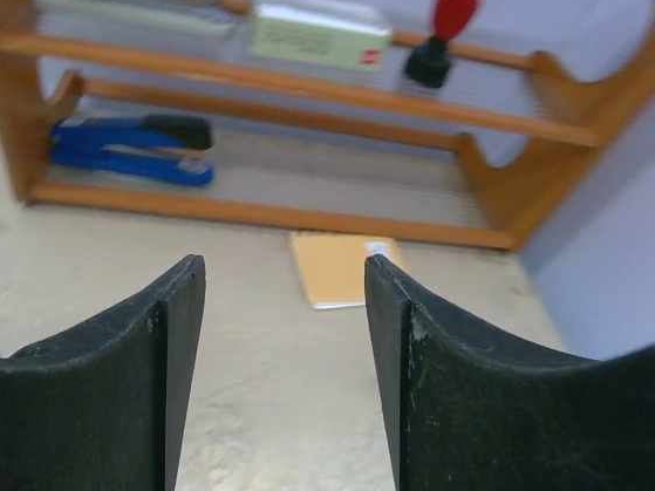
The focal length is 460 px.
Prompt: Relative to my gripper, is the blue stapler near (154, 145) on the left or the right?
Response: Left

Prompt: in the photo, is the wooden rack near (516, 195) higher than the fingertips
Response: Yes

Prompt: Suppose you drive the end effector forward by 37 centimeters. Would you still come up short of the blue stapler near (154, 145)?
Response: No

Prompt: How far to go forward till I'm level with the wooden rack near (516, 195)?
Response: 23.8 centimeters

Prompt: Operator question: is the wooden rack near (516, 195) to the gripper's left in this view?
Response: No

